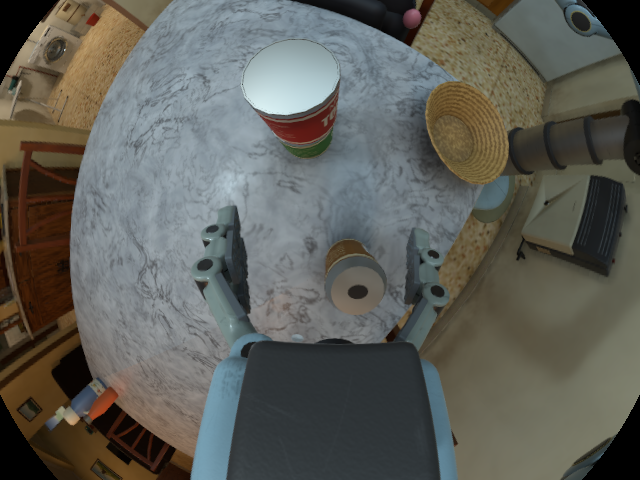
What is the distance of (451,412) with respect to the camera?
0.639 metres

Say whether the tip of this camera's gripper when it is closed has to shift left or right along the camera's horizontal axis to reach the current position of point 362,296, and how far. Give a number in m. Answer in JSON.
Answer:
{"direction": "right", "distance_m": 0.038}

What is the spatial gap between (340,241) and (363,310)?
0.116m

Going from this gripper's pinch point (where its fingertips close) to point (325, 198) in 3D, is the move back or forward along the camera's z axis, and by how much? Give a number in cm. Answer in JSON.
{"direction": "forward", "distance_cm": 16.2}

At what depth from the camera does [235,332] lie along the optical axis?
0.210ft

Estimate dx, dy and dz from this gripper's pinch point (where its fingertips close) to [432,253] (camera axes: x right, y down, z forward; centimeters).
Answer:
(6.2, 1.1, -3.2)

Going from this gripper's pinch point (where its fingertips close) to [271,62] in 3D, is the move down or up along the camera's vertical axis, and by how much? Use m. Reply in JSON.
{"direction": "up", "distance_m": 0.127}

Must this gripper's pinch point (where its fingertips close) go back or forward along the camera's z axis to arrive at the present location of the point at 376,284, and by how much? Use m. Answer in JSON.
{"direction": "forward", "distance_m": 0.059}

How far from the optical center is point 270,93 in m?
0.122

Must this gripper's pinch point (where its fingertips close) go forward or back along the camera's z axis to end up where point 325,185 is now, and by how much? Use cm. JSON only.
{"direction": "forward", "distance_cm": 15.9}

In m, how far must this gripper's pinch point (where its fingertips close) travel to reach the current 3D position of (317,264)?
0.187

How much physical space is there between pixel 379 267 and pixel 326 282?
0.056 m

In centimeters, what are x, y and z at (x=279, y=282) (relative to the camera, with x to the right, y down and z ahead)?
(-6.5, 6.8, 33.6)

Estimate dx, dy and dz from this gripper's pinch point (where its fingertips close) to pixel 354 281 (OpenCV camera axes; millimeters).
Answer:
(29, 44, 59)

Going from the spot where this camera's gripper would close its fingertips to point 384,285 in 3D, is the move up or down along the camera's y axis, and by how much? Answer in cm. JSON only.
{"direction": "down", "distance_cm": 4.9}

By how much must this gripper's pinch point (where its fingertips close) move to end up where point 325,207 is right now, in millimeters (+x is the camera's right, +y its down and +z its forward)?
(4, -44, 165)

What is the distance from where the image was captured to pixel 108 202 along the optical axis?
0.321m

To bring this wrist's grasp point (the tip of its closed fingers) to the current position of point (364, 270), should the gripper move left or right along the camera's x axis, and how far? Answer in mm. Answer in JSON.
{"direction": "right", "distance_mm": 39}

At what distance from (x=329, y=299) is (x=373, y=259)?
0.204 ft

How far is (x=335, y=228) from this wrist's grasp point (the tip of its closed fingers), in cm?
17.2
